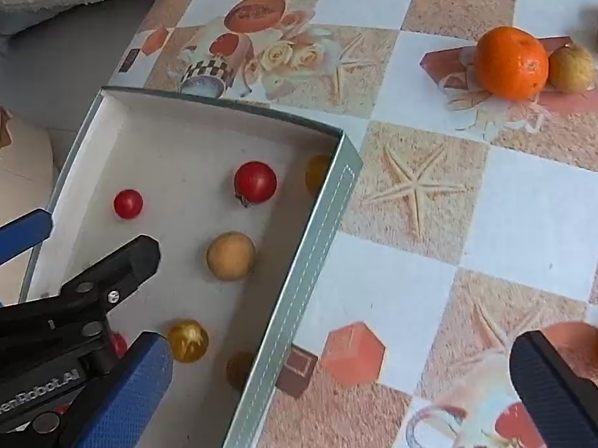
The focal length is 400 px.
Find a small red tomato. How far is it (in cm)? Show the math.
Position in the image: (252, 180)
Endpoints: (249, 161), (260, 203)
Apparent size = sqrt((260 - 249)**2 + (203 - 161)**2) = 43 px
True size ~ 2.2 cm
Distance from the camera = focal length * true size / apparent size = 400 * 2.2 / 43 = 20.5 cm
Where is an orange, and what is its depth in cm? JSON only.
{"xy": [511, 63], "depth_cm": 16.5}
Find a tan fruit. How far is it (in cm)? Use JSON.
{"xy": [572, 71], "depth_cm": 16.2}
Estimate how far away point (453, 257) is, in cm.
18.2
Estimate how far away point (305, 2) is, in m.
0.252
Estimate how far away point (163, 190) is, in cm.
24.3
